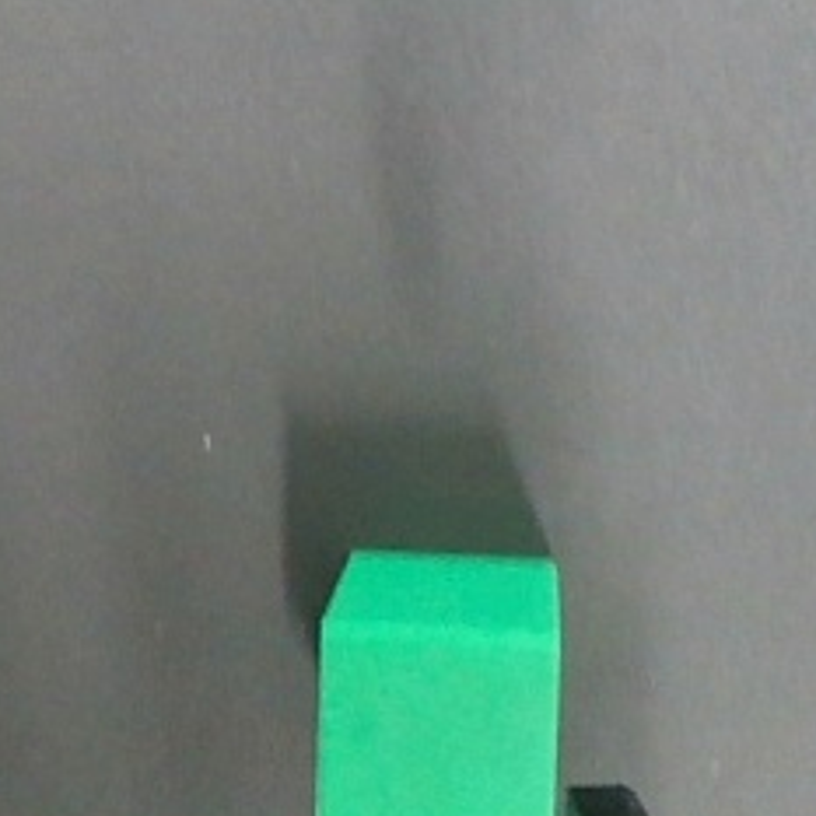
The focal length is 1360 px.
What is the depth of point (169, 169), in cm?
22.6
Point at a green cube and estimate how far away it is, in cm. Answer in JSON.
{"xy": [443, 646], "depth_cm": 19.9}
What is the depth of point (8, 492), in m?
0.240
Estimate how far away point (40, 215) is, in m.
0.231
